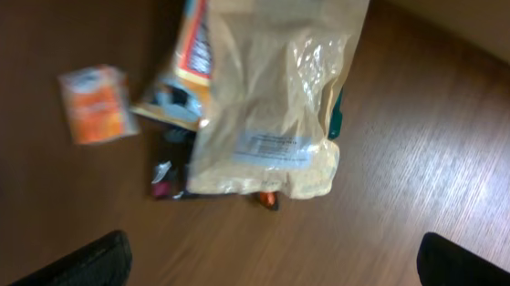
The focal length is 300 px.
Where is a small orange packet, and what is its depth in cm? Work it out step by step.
Position in the image: (101, 118)
Opposite edges: (88, 68), (107, 141)
Span in the image = √((107 - 88)² + (141 - 68)²) = 75 px
True span ≈ 9.2 cm
Distance = focal length · true span / span in the image = 300 · 9.2 / 75 = 36.8 cm
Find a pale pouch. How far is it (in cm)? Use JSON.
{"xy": [286, 21], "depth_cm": 31.6}
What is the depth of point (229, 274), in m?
0.350
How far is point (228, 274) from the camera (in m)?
0.350
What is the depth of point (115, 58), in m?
0.361
